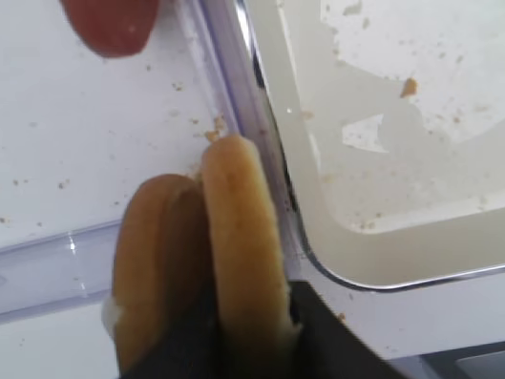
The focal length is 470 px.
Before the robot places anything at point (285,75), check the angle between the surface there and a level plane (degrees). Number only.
22

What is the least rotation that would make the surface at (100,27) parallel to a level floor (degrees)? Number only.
41

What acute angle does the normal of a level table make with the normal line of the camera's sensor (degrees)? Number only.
25

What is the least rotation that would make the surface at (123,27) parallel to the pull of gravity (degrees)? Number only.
28

